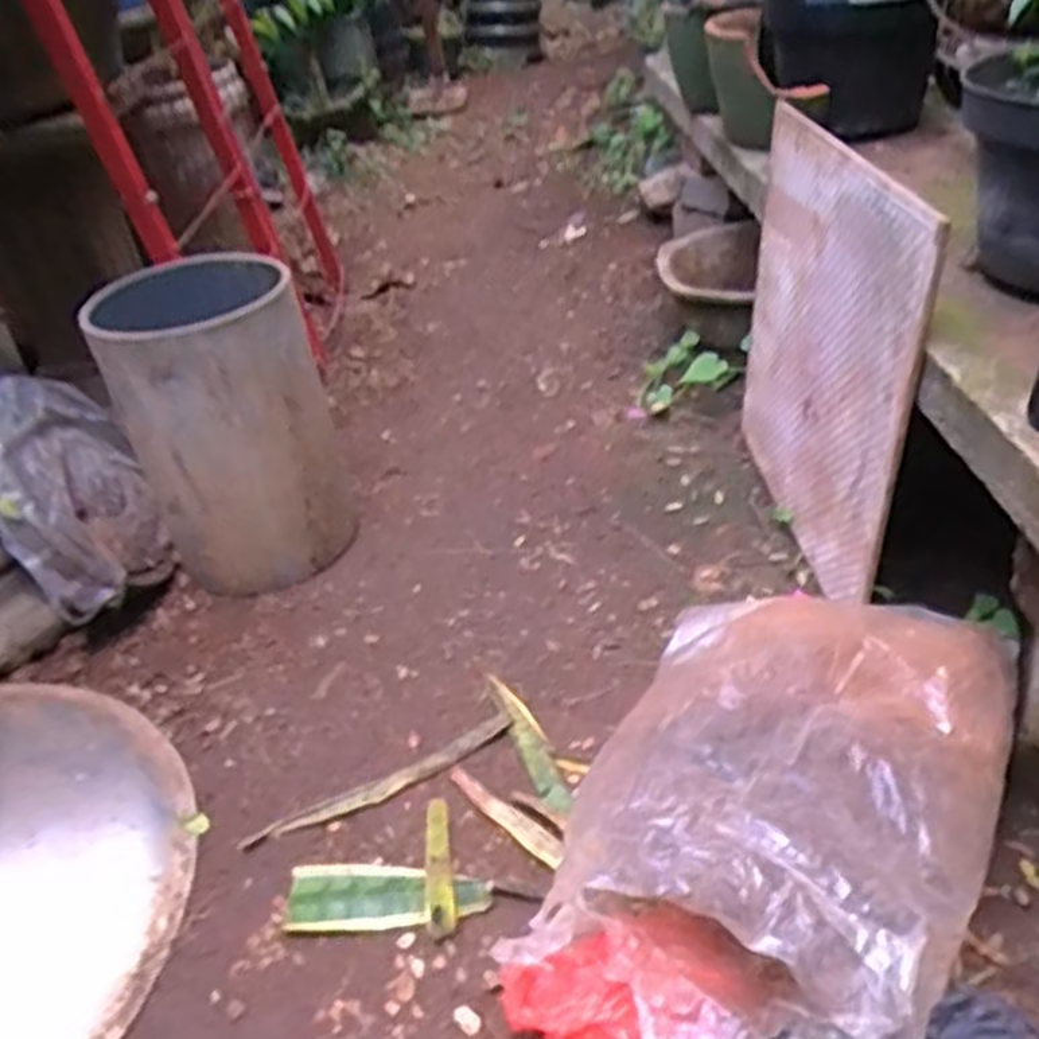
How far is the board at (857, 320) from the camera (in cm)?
93.4
